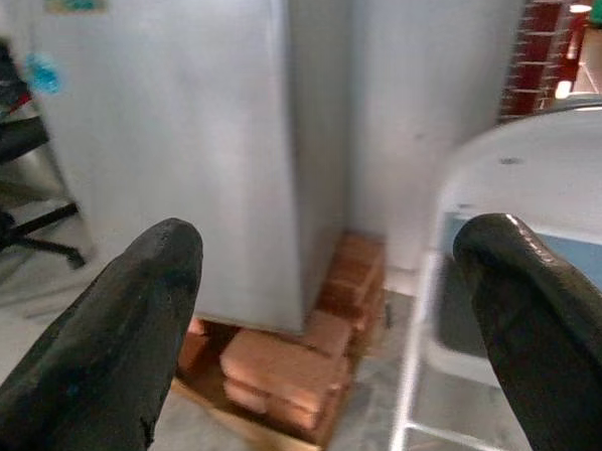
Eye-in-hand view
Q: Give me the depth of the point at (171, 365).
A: 0.08 m
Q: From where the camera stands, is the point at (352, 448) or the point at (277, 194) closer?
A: The point at (277, 194)
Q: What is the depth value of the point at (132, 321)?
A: 0.06 m
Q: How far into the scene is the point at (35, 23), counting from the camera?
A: 0.60 m
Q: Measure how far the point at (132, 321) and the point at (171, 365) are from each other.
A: 0.02 m
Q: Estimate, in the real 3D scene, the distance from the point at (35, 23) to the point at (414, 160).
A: 0.75 m
